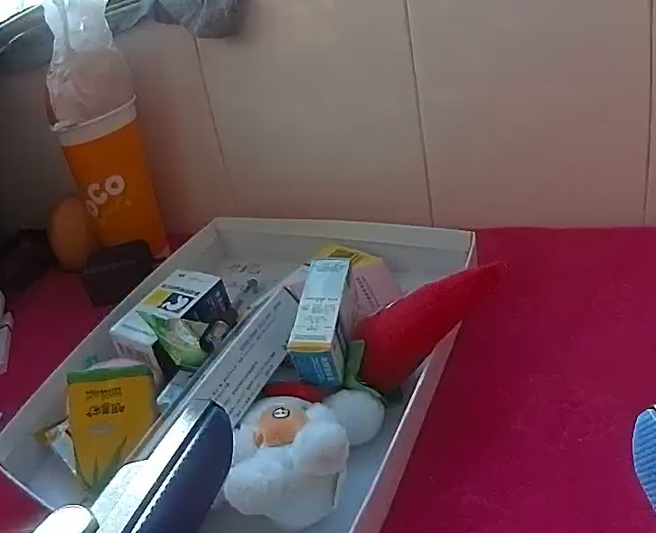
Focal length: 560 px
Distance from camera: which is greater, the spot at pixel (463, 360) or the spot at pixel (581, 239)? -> the spot at pixel (581, 239)
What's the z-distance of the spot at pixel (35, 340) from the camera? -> 482 mm
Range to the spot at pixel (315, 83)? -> 470 mm
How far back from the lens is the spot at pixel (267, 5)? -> 442 mm
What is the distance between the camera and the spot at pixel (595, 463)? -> 262 mm
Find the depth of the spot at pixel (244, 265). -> 513 mm
